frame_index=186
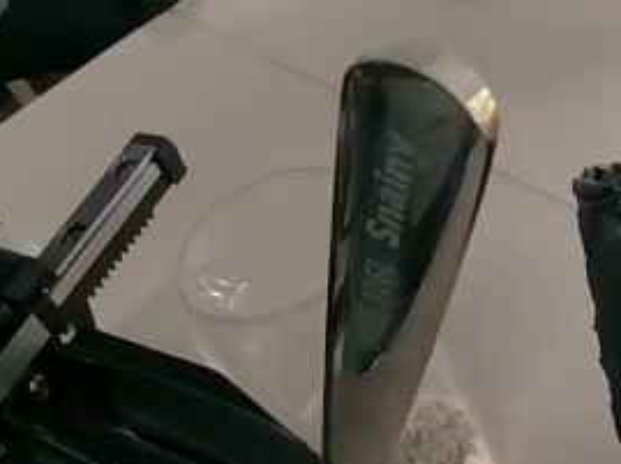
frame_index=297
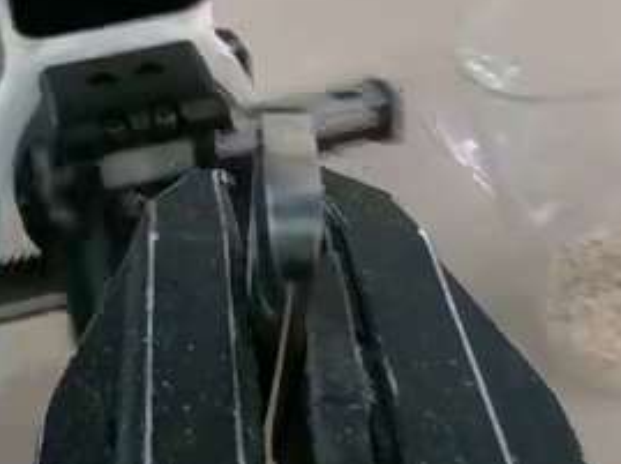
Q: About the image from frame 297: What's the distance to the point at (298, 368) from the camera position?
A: Approximately 7.1 cm.
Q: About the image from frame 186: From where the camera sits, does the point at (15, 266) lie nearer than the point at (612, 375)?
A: No.
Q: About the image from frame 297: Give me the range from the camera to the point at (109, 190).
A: Approximately 17.2 cm.
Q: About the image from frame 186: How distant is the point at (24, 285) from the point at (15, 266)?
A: Approximately 0.7 cm.
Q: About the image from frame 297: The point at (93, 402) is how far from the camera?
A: Approximately 6.6 cm.
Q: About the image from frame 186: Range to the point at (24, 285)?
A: Approximately 18.2 cm.
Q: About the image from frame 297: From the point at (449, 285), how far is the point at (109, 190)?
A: Approximately 10.8 cm.
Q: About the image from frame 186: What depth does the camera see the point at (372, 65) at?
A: Approximately 10.2 cm.
